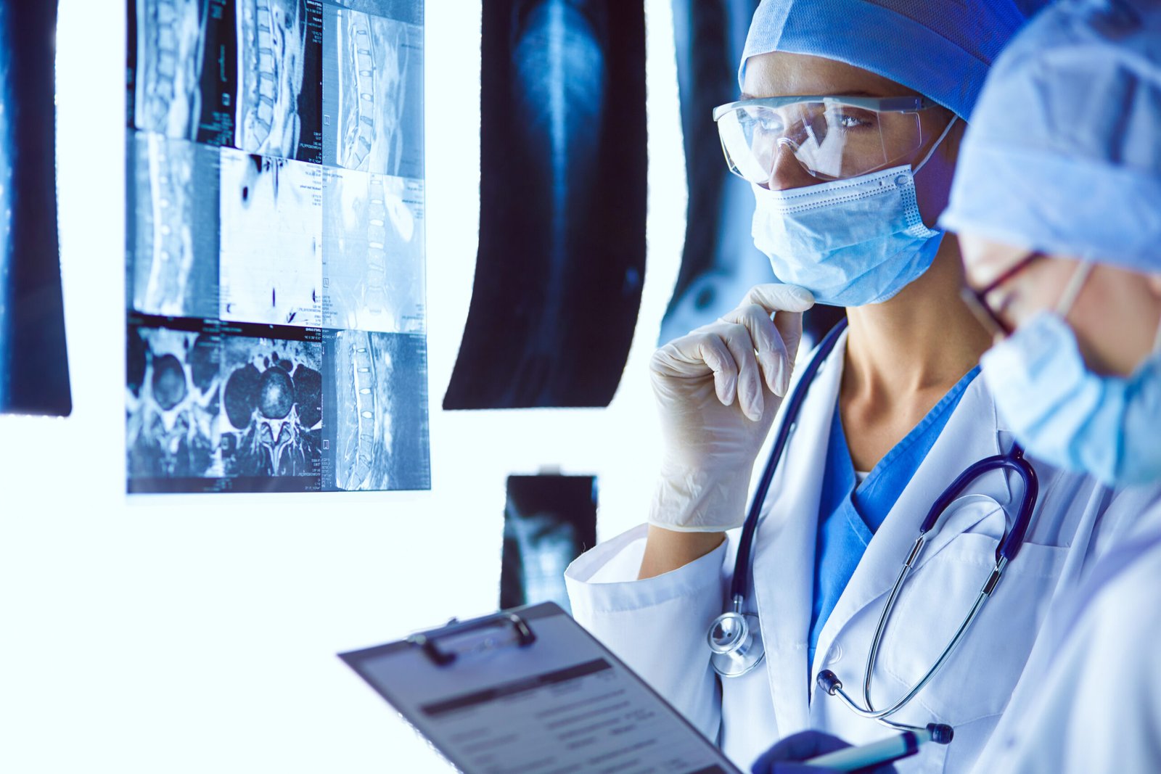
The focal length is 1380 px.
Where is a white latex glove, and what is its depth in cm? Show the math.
Position in the image: (721, 408)
Endpoints: (677, 530), (768, 284)
Apparent size = √((768 - 677)² + (530 - 284)²) = 262 px
True size ≈ 22.1 cm
Distance = focal length · true size / apparent size = 1380 · 22.1 / 262 = 116.4 cm
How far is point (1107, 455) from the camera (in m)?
0.733
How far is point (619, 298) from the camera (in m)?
1.321
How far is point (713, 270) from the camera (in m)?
1.394
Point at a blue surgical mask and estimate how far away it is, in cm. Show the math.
Position in the image: (849, 234)
Endpoints: (754, 241), (942, 232)
Apparent size = √((942 - 754)² + (241 - 232)²) = 188 px
True size ≈ 15.0 cm
Distance = focal length · true size / apparent size = 1380 · 15.0 / 188 = 110.1 cm
